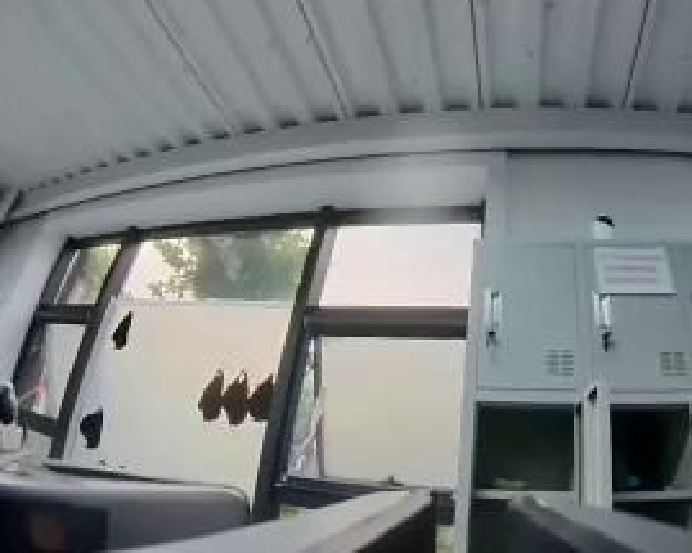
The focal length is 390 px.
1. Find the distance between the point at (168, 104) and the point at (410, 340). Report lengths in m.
1.936 metres
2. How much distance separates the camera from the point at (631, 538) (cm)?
5.5 centimetres
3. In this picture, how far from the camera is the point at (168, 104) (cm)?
225.6 centimetres
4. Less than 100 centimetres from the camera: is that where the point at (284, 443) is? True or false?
False
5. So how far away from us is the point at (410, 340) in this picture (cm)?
185.4 centimetres
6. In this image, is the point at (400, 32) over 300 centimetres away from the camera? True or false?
False
